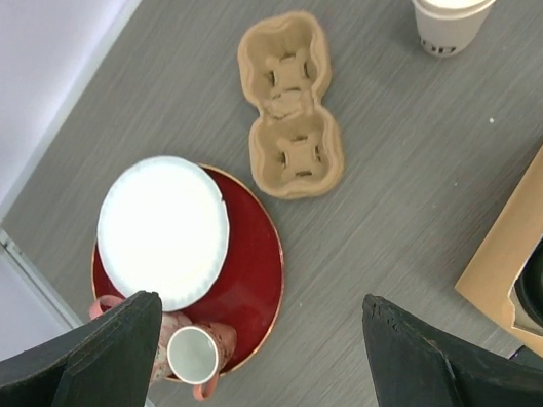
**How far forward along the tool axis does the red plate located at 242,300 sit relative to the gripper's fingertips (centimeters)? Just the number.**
21.5

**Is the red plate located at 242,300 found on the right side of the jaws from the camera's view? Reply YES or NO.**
NO

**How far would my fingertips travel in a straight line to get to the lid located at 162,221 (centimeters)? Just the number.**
44.9

